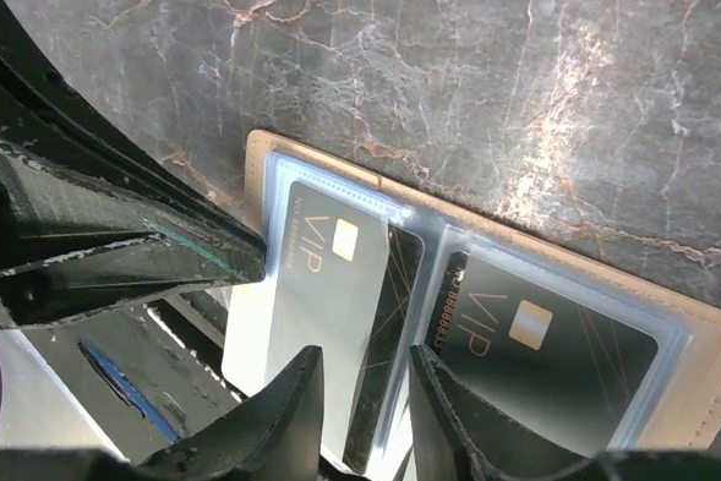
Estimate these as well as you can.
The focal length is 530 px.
(1) What left-right shift would put the TCP in line with the grey credit card @ (544,355) (metres)? Answer in a sentence.
Solution: The lateral shift required before the jaws line up with the grey credit card @ (544,355) is 0.044 metres right.
